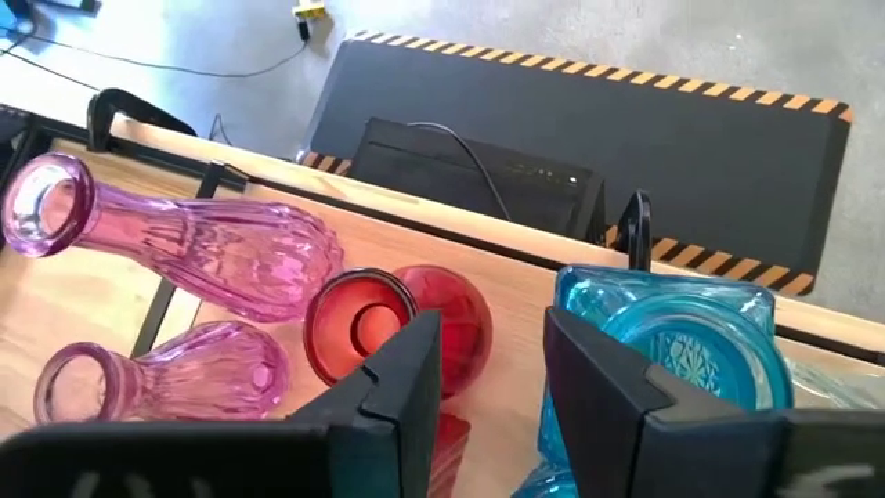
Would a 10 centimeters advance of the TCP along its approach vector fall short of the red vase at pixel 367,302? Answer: No
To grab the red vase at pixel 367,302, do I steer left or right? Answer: Left
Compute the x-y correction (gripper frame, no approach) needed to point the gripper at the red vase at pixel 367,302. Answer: 4.2 centimeters to the left, then 2.1 centimeters down
